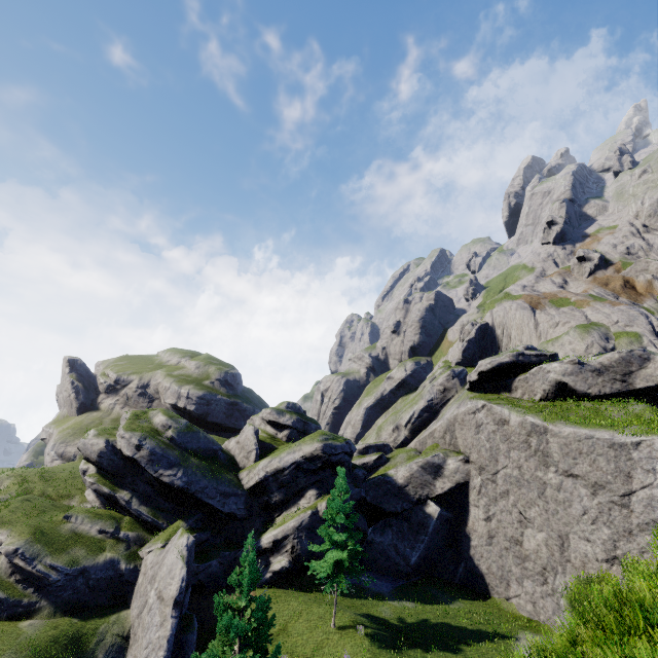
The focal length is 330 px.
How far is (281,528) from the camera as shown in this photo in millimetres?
30234

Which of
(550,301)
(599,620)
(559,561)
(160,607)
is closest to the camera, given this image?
(599,620)

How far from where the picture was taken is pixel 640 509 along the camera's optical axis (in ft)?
70.8

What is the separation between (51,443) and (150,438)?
33048mm

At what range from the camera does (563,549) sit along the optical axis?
2517 centimetres

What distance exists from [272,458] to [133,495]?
13.9 m

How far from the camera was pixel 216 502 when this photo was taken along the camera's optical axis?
103 feet

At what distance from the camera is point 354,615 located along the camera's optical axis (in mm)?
24953

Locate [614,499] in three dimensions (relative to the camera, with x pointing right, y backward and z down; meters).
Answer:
(19.80, -22.83, 11.81)

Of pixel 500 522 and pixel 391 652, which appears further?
pixel 500 522

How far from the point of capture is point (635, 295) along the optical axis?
5788cm

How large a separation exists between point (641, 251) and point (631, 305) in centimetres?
2329

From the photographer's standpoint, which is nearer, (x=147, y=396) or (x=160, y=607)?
(x=160, y=607)

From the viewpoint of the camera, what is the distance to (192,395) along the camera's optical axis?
56.4 meters

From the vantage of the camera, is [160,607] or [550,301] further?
[550,301]

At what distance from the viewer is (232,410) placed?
59.9 meters

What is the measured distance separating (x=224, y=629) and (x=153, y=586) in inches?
639

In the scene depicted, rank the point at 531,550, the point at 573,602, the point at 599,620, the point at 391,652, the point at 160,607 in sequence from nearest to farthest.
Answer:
the point at 599,620 → the point at 573,602 → the point at 391,652 → the point at 160,607 → the point at 531,550

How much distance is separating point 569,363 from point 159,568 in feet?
134

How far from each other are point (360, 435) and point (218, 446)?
35838 mm

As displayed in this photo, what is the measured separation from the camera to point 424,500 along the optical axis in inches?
1380

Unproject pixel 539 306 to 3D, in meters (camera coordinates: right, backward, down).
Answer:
(38.18, -59.75, -4.01)

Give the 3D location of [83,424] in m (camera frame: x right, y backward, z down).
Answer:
(-41.97, -56.31, 16.28)
